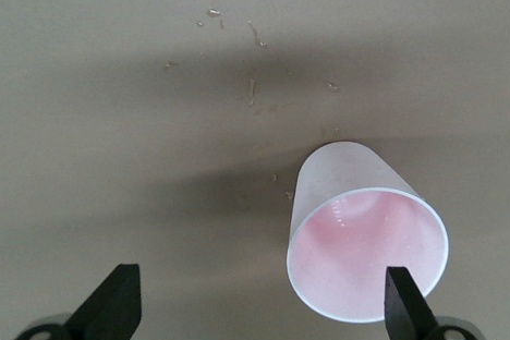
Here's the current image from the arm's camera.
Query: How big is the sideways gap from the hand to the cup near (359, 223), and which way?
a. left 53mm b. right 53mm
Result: b.
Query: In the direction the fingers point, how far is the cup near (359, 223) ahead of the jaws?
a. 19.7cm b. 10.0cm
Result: b.
